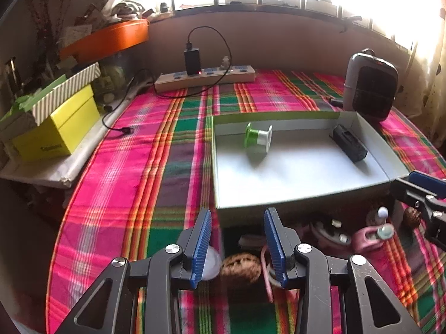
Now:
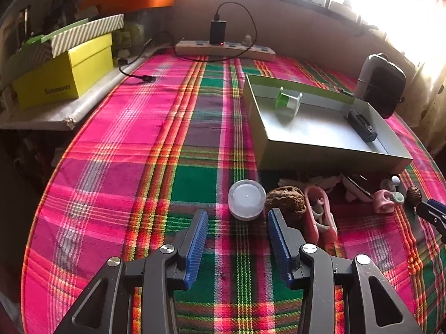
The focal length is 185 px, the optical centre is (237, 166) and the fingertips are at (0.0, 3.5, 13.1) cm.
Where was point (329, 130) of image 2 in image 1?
[308, 160]
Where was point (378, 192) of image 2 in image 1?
[359, 232]
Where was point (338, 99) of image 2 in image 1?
[321, 117]
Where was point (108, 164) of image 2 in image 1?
[98, 229]
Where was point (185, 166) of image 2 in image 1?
[156, 229]
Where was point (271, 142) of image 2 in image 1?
[220, 210]
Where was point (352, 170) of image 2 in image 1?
[329, 209]
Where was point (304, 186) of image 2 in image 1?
[261, 247]
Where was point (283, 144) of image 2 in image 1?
[233, 210]
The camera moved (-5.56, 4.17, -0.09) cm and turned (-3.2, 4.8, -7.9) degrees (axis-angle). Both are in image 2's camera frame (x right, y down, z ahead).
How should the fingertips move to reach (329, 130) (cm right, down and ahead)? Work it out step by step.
In image 1: (308, 160)
Lens distortion: too large to triangulate
Depth ≈ 23.6 cm
Right of the camera ≈ 13.1 cm
Down from the camera ≈ -5.2 cm
Offset = (right, down, depth) - fingertips = (13.1, -5.2, 23.6) - (0.0, 3.5, 13.1) = (13.1, -8.7, 10.5) cm
Between the fingers? no
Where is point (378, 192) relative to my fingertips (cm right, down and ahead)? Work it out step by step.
In image 1: (359, 232)
Lens distortion: too large to triangulate
Depth ≈ 15.1 cm
Right of the camera ≈ 14.9 cm
Down from the camera ≈ 2.7 cm
Offset = (right, down, depth) - fingertips = (14.9, 2.7, 15.1) - (0.0, 3.5, 13.1) = (14.9, -0.8, 2.0) cm
Between the fingers? no
